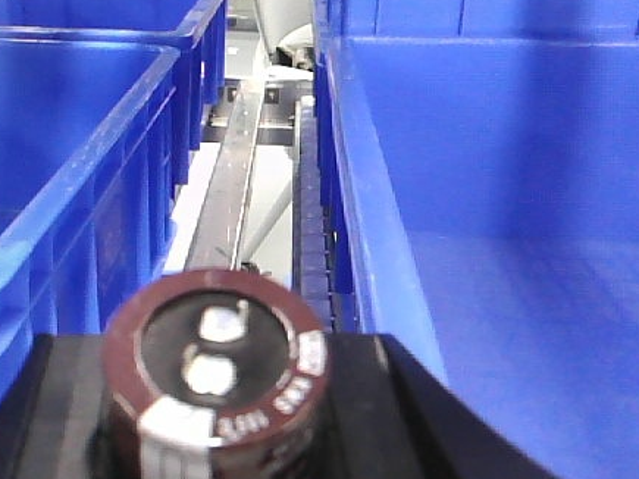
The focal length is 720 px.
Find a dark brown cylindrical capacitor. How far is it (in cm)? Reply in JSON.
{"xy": [215, 353], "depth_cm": 9.3}
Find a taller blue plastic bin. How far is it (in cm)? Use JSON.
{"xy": [149, 8], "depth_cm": 99.0}
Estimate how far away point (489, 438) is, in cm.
8.2
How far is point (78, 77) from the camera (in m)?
0.599
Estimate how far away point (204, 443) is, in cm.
8.2
